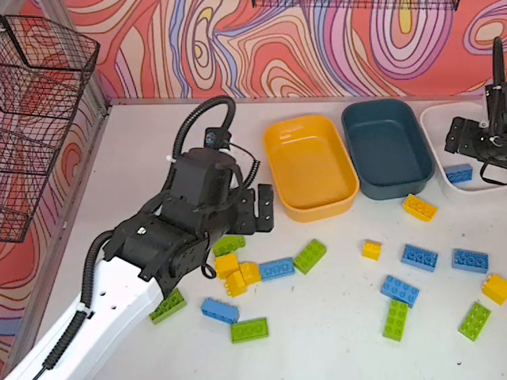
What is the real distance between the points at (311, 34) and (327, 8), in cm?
7.4
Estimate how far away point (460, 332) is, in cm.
87.1
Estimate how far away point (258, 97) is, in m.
1.283
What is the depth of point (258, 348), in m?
0.871
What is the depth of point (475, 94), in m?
1.289
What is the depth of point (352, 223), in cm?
101.9
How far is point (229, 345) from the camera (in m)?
0.855
